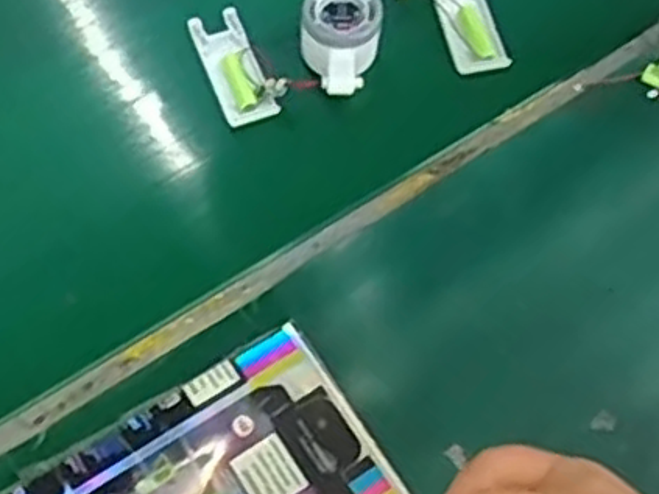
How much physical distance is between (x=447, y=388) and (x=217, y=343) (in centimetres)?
15.4

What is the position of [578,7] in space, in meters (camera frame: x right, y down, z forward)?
(0.219, -0.213, 0.849)

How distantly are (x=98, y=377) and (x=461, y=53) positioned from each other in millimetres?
377

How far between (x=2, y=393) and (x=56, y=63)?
0.304 m

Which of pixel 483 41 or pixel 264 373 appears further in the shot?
pixel 483 41

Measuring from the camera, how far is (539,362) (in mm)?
625

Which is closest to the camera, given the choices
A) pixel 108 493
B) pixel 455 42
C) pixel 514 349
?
pixel 108 493

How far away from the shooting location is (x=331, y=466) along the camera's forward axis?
0.591 m

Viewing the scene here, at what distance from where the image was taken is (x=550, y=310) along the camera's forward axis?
0.643m

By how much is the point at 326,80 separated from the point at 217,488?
311 mm

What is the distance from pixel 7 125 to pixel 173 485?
38.9cm

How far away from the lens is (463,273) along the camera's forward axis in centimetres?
65.1

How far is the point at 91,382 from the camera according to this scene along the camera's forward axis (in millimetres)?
610

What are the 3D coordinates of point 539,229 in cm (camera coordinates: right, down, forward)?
(14.5, -1.2, 66.7)

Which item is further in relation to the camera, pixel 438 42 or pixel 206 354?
pixel 438 42

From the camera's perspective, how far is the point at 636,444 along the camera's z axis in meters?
0.601

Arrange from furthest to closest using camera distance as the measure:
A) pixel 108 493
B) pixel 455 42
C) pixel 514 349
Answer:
pixel 455 42
pixel 514 349
pixel 108 493

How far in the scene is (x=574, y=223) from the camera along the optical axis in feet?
2.212

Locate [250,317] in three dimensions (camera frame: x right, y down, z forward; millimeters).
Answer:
(-54, 47, 631)

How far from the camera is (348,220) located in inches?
26.35

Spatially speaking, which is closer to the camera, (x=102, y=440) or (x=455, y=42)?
(x=102, y=440)

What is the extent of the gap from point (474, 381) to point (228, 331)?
16.5cm

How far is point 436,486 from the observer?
1.941 ft
